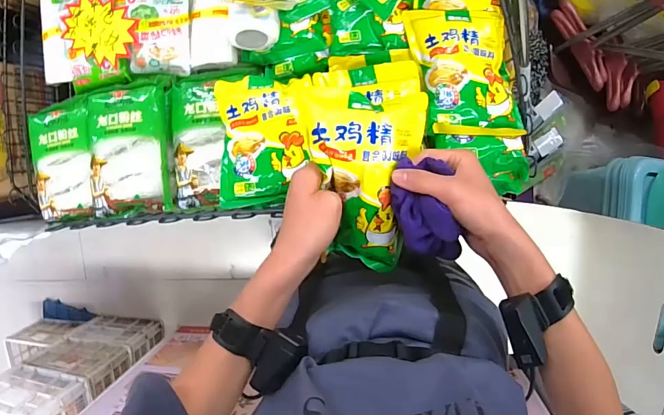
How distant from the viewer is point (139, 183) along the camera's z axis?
591mm

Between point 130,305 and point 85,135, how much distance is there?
975mm

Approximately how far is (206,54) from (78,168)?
0.279 meters

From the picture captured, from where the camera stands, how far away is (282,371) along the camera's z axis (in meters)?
0.382

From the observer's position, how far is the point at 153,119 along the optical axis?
23.15 inches

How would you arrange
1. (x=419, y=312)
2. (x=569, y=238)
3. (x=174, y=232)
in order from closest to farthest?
1. (x=419, y=312)
2. (x=569, y=238)
3. (x=174, y=232)

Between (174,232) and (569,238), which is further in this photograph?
(174,232)

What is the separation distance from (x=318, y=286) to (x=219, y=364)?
0.625ft

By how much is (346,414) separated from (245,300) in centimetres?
15.5

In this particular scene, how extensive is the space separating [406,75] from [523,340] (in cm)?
37.2

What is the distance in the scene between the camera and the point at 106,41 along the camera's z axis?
22.61 inches

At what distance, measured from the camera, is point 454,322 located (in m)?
0.402

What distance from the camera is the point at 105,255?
134.8cm

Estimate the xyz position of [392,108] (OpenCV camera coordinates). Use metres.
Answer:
(0.065, -0.101, 0.427)

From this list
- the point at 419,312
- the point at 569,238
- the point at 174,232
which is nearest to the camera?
the point at 419,312

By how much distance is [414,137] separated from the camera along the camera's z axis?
1.438 feet

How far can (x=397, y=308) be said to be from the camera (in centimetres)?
41.1

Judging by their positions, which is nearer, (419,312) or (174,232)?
(419,312)

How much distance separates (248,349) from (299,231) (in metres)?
0.126

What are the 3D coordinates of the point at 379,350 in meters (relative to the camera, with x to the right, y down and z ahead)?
(0.049, 0.132, 0.384)

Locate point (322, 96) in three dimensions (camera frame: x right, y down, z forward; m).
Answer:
(-0.006, -0.116, 0.434)

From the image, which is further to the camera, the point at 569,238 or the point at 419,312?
the point at 569,238

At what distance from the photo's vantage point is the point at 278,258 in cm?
40.1
